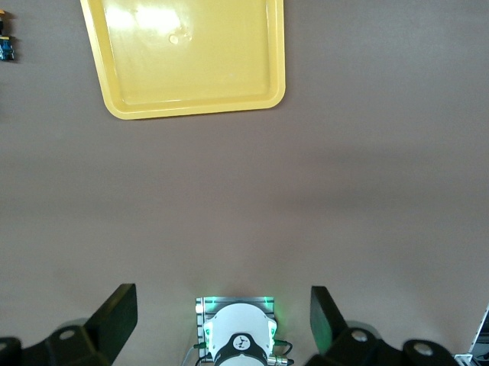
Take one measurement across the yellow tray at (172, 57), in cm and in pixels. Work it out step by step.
Physical size ≈ 33.5 cm
Edges: (95, 59), (283, 59)
Size in pixels = 283 - 95 = 188 px
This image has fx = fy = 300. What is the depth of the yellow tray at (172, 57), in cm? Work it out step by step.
Distance = focal length · physical size / size in pixels = 300 · 33.5 / 188 = 53.5 cm
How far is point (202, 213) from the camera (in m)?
0.653
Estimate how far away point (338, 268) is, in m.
0.716
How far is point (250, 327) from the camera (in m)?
0.687
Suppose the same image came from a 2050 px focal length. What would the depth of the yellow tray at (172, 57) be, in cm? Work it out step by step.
Distance = focal length · physical size / size in pixels = 2050 · 33.5 / 188 = 365.3 cm
